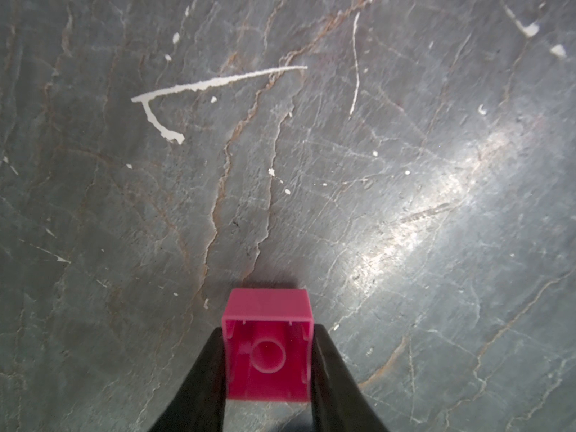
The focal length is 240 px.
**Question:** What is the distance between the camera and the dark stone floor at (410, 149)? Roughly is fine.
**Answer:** 10 cm

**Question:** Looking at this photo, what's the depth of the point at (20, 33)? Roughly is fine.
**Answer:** 8 cm

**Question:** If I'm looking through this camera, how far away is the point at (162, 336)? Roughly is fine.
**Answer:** 11 cm

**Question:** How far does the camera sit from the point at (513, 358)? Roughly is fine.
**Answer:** 11 cm

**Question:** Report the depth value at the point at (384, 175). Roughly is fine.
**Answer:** 10 cm

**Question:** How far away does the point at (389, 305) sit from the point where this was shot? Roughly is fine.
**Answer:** 11 cm

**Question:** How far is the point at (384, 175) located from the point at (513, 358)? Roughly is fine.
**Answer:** 9 cm

